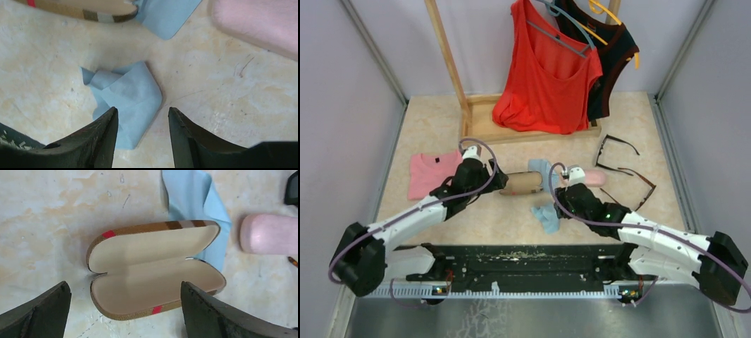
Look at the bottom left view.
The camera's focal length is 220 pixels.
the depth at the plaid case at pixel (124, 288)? 23.2 centimetres
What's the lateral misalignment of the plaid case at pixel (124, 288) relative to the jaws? left: 0.1 centimetres
